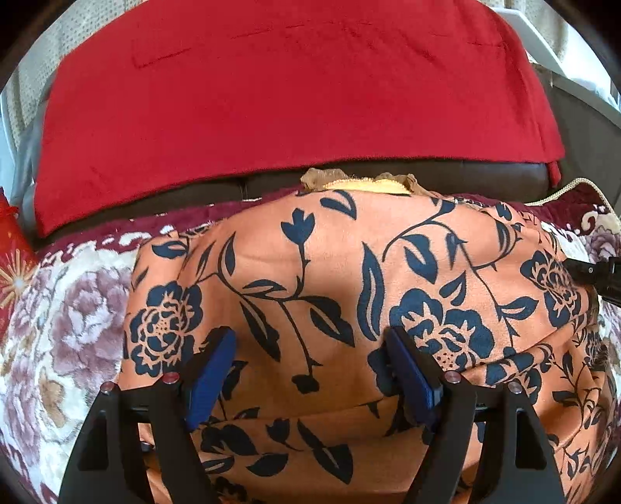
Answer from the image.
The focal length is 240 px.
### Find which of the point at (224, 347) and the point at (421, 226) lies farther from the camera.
the point at (421, 226)

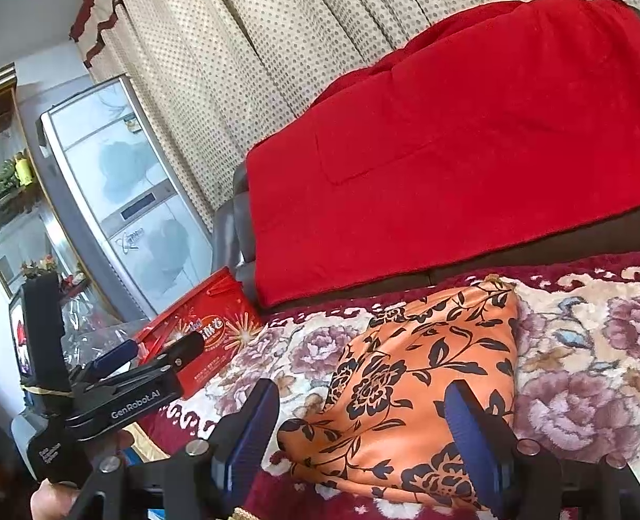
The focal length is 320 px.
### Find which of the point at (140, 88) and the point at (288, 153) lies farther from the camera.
the point at (140, 88)

